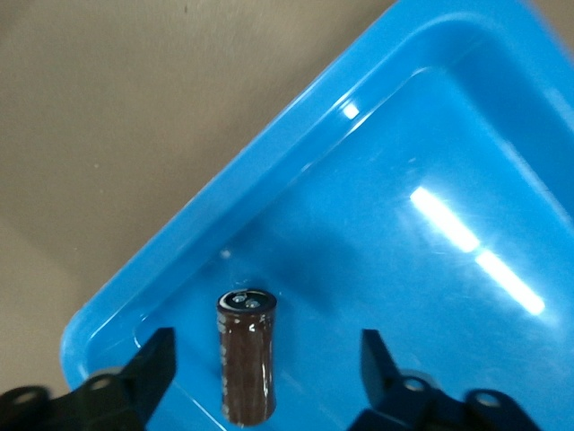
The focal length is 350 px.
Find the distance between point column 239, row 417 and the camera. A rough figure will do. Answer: 17 cm
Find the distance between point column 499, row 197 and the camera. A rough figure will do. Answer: 16 cm
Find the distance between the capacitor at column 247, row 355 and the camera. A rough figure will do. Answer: 16 cm
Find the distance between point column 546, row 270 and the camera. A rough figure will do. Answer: 17 cm
